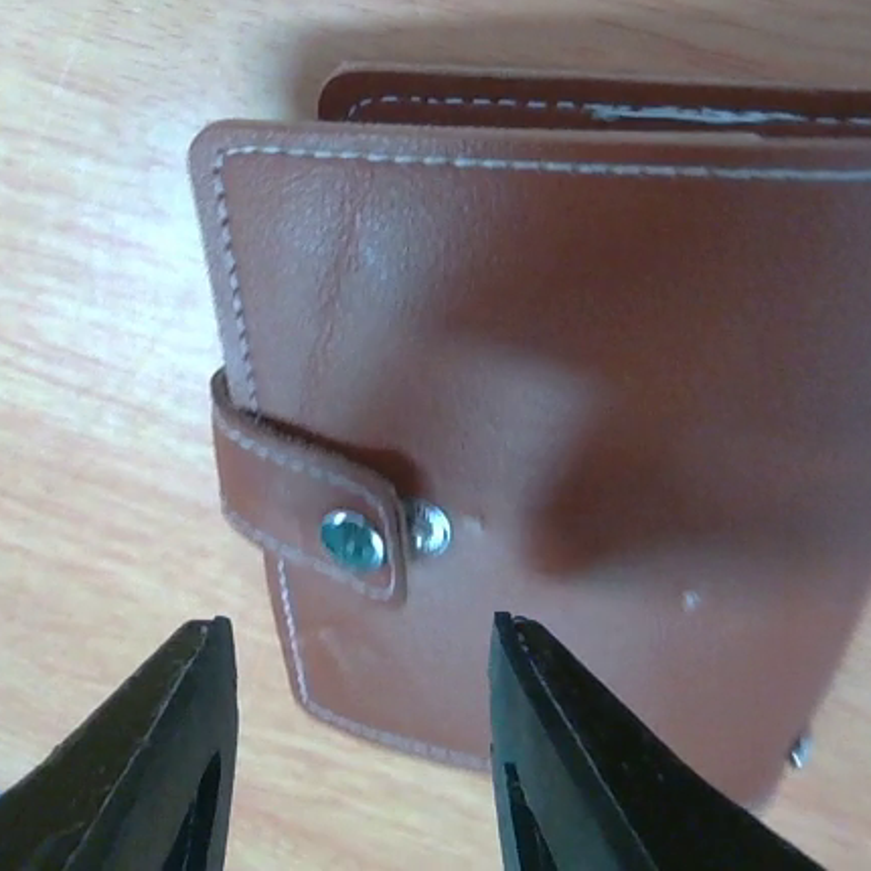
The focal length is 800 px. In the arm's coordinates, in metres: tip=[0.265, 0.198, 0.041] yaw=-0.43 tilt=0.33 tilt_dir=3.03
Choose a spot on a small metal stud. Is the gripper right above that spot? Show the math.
Small metal stud: pixel (347, 531)
Going straight down, the gripper lands at: (393, 582)
Error right in the picture: about -0.006 m
Error up in the picture: about 0.008 m
Picture right, in the arm's axes = (cos(yaw), sin(yaw)) = (cos(-0.43), sin(-0.43)) = (0.909, -0.417)
Picture up, in the arm's axes = (-sin(yaw), cos(yaw)) = (0.417, 0.909)
Move = error right * picture right + error up * picture up = -0.006 * (0.909, -0.417) + 0.008 * (0.417, 0.909) = (-0.002, 0.010) m
Goal = tip + move = (0.265, 0.198) + (-0.002, 0.010) = (0.263, 0.208) m
Length of the move = sqrt((-0.002)^2 + 0.010^2) = 0.010 m
Lined up (within 0.02 m)? 0.010 < 0.02, so yes
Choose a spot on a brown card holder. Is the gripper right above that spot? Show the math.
Brown card holder: pixel (643, 325)
Going straight down, the gripper lands at: (393, 582)
Error right in the picture: about 0.025 m
Error up in the picture: about 0.042 m
Picture right, in the arm's axes = (cos(yaw), sin(yaw)) = (cos(-0.43), sin(-0.43)) = (0.909, -0.417)
Picture up, in the arm's axes = (-sin(yaw), cos(yaw)) = (0.417, 0.909)
Move = error right * picture right + error up * picture up = 0.025 * (0.909, -0.417) + 0.042 * (0.417, 0.909) = (0.040, 0.028) m
Goal = tip + move = (0.265, 0.198) + (0.040, 0.028) = (0.305, 0.226) m
Length of the move = sqrt(0.040^2 + 0.028^2) = 0.049 m
Lined up (within 0.02 m)? 0.049 >= 0.02, so no
